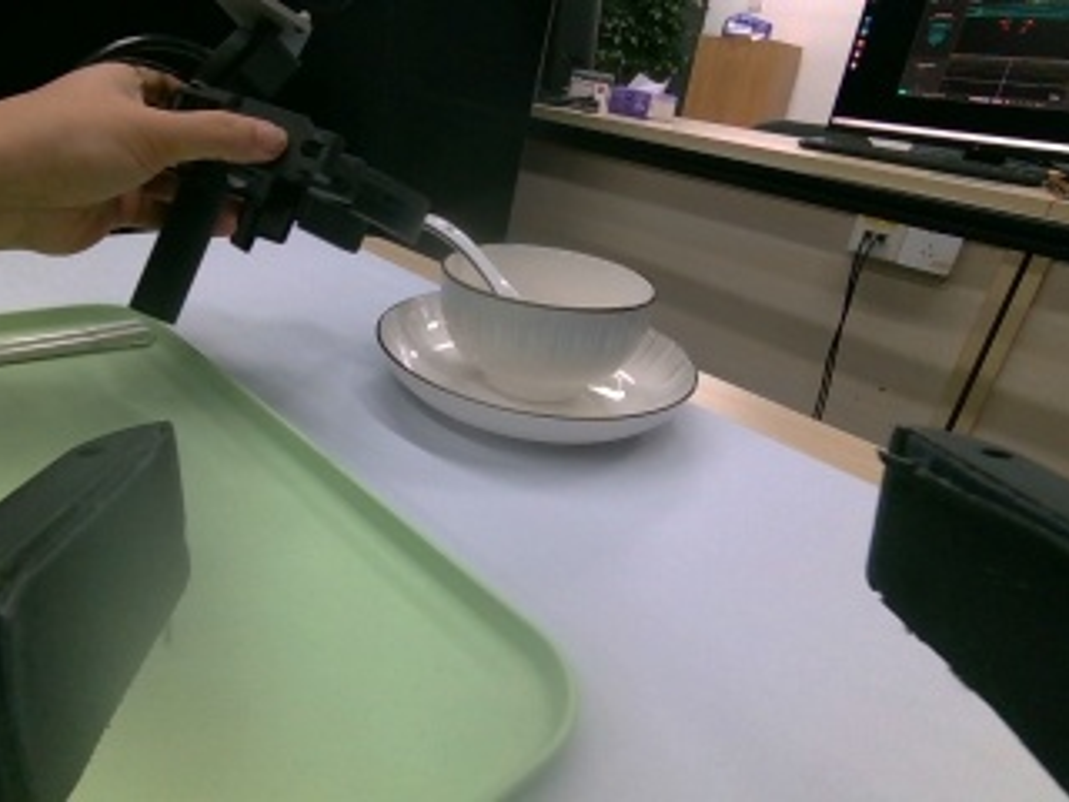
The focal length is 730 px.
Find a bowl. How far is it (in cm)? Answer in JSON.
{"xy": [546, 342], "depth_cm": 35.0}
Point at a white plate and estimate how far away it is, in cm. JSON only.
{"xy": [606, 422], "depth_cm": 34.5}
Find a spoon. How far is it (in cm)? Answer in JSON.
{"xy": [432, 225], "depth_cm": 39.9}
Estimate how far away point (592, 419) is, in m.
0.342
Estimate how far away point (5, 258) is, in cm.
53.7
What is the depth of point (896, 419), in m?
1.380
